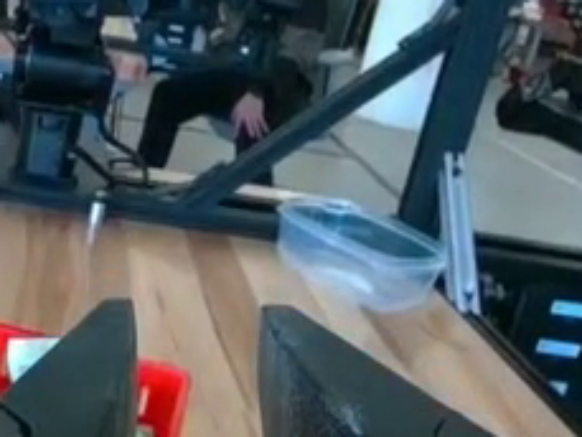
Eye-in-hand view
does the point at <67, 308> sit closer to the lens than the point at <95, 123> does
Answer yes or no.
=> yes
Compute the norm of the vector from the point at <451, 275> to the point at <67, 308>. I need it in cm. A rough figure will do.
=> about 35 centimeters
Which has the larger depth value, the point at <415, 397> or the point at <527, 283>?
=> the point at <527, 283>
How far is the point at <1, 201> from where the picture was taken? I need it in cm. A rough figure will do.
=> about 71 centimeters
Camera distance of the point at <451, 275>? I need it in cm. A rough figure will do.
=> about 75 centimeters
